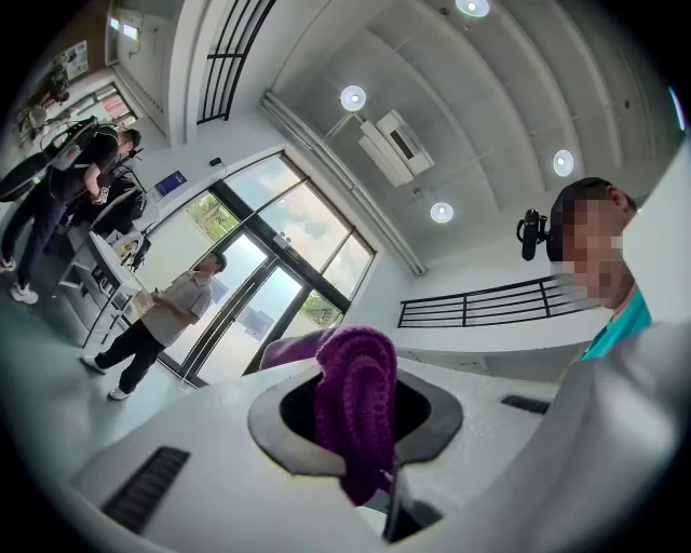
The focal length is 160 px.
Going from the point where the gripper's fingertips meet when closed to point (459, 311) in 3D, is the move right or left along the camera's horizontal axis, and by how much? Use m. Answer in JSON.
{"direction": "right", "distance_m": 2.307}

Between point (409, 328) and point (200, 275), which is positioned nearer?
point (200, 275)

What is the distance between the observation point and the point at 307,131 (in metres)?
2.996

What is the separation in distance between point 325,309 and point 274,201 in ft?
8.014

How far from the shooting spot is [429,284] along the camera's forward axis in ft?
13.428

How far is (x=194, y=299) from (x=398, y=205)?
5.013 m

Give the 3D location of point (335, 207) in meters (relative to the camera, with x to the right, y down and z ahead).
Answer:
(-0.307, -1.725, 4.056)

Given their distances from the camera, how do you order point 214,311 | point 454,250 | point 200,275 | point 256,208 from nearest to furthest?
point 200,275 < point 214,311 < point 256,208 < point 454,250

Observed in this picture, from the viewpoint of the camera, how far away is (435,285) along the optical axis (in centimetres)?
388.7

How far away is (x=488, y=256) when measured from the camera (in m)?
3.158

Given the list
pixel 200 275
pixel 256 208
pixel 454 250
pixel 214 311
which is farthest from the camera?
pixel 454 250

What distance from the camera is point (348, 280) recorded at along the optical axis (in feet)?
12.622

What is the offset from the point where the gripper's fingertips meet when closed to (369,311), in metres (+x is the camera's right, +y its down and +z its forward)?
(0.499, 0.781, 3.469)

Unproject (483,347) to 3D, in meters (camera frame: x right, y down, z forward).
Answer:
(2.170, 1.166, 2.037)

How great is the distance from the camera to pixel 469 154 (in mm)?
2834

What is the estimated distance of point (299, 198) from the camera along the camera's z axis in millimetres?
3490

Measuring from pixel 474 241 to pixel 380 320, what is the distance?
3353 millimetres

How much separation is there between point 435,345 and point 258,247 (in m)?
3.696

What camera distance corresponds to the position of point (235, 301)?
225.4 cm

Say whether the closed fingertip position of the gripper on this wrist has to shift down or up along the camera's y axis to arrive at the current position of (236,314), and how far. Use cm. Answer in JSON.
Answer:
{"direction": "down", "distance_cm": 57.8}

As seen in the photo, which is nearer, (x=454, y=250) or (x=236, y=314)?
(x=236, y=314)

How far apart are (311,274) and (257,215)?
59.96 inches

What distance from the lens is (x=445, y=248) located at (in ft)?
14.674

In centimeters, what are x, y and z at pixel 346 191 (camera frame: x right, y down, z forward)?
(-2.7, -209.3, 387.5)

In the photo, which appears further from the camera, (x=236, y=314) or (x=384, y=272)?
(x=384, y=272)

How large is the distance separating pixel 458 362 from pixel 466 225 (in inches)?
147.94

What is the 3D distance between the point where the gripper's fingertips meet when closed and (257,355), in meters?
2.862
